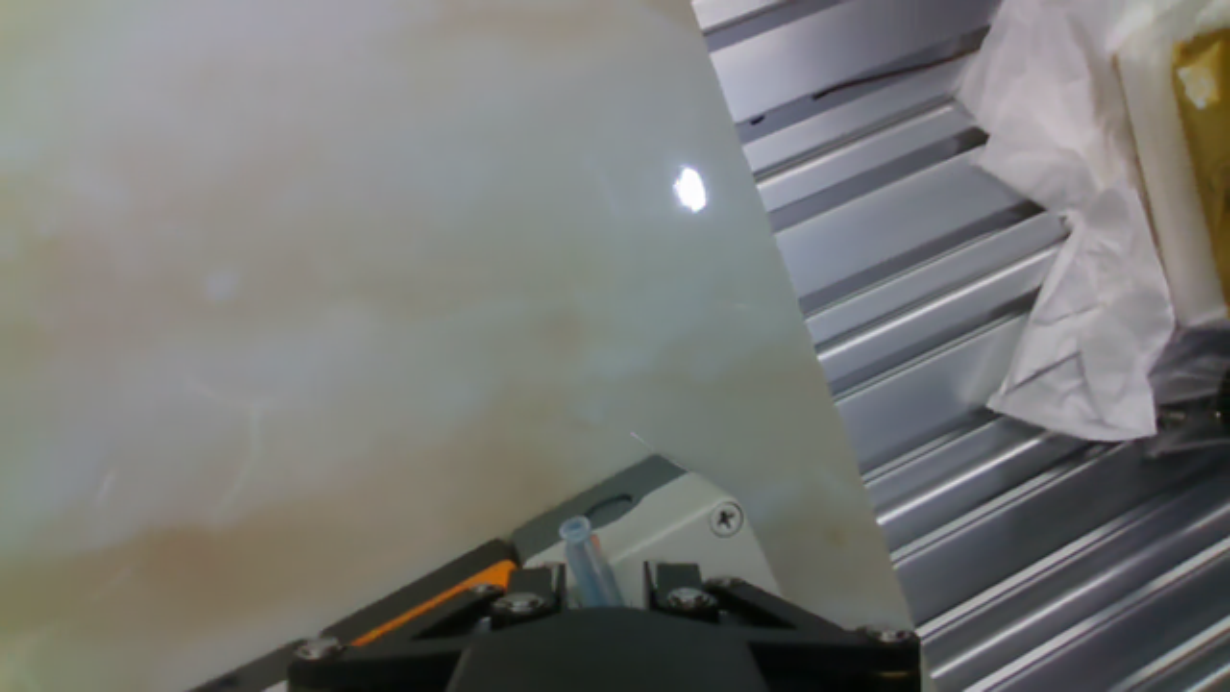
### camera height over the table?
It's 34.1 centimeters up.

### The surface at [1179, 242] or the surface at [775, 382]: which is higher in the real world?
It's the surface at [1179, 242].

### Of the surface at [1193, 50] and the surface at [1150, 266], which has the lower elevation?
The surface at [1150, 266] is lower.

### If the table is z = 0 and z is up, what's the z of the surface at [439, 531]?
Its height is 0.0 centimeters.

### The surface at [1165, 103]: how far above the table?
Its height is 3.1 centimeters.

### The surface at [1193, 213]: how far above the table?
It's 2.8 centimeters up.

